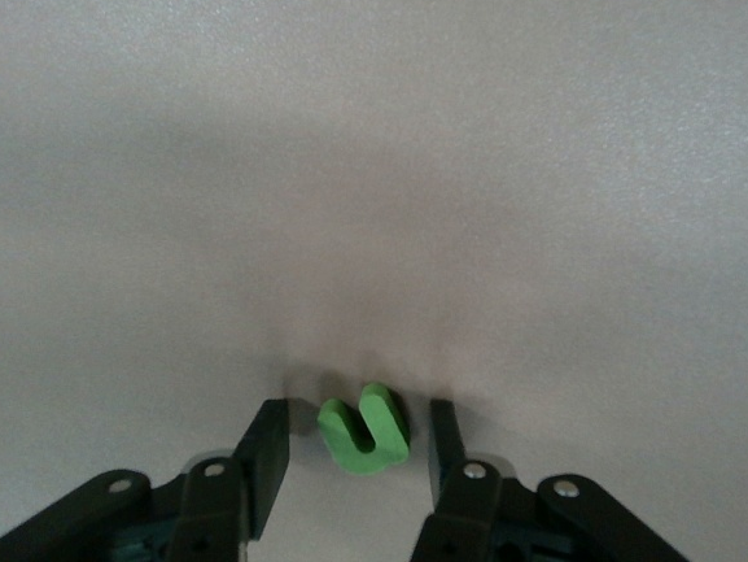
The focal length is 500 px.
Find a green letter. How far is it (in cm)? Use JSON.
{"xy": [385, 428], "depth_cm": 14.9}
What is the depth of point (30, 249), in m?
0.157
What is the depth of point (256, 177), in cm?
14.5
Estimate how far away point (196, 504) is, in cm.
10.1
